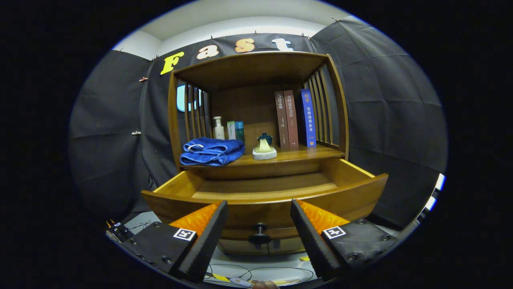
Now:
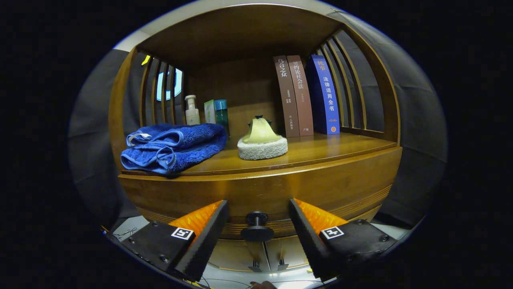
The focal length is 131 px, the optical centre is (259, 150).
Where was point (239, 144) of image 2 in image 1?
[253, 152]
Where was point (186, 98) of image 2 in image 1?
[215, 118]
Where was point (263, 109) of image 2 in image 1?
[267, 127]
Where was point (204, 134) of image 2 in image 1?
[235, 146]
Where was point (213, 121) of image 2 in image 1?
[234, 136]
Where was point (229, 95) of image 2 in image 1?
[243, 115]
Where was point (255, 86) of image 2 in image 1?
[262, 109]
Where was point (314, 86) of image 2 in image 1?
[300, 113]
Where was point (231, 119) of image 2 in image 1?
[246, 133]
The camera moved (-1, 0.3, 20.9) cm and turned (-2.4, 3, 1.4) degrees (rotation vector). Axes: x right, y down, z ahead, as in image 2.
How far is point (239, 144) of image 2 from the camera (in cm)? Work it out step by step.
Match in image 1: (253, 152)
Lens distortion: small
Without the rotation = (253, 152) rotated by (2.4, -3, -1.4) degrees = (246, 147)
Disparity in x = 246 − 239 = 7 px, too small to triangulate
Estimated depth ≈ 18.3 cm
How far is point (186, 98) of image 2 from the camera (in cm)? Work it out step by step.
Match in image 1: (215, 118)
Lens distortion: too large to triangulate
Estimated depth ≈ 33.1 cm
